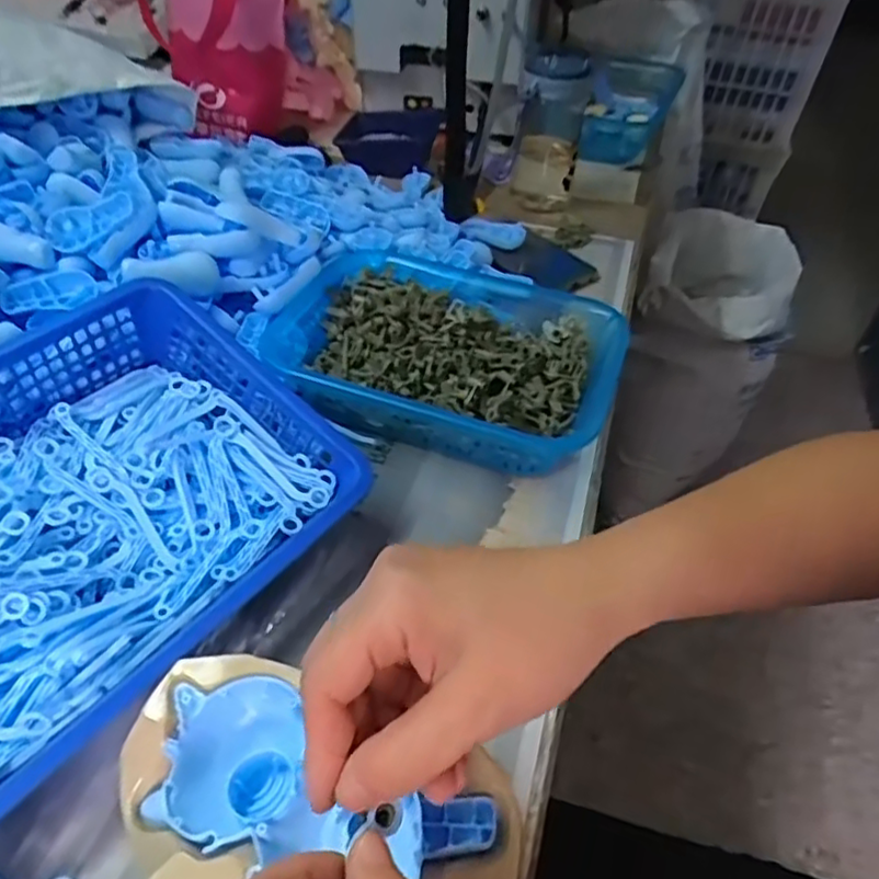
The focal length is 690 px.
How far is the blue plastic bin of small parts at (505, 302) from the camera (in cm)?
54.6
